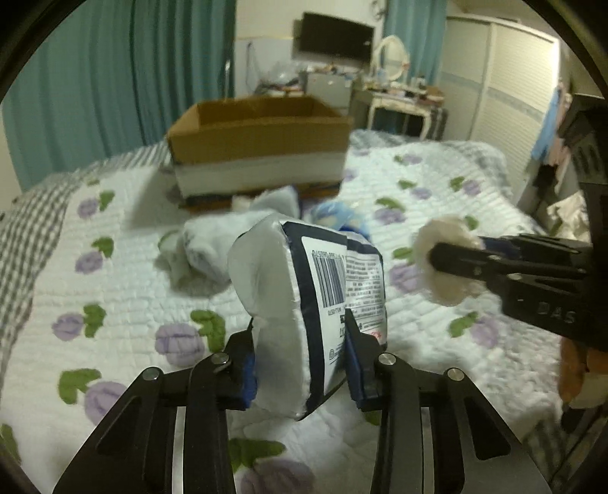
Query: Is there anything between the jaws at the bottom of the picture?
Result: Yes, they are around a white plastic package with dark edges and a barcode.
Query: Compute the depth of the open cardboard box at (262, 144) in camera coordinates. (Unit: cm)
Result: ~23.5 centimetres.
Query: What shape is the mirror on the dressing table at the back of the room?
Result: The mirror is oval.
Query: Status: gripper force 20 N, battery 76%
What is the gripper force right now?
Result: The gripper force is 20 N.
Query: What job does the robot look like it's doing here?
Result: It seems to be picking up items from a bed, perhaps to pack them into a box.
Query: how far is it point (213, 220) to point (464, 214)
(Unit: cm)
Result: ~37.0 centimetres.
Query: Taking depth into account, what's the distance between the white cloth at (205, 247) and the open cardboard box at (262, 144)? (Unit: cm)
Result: ~12.8 centimetres.
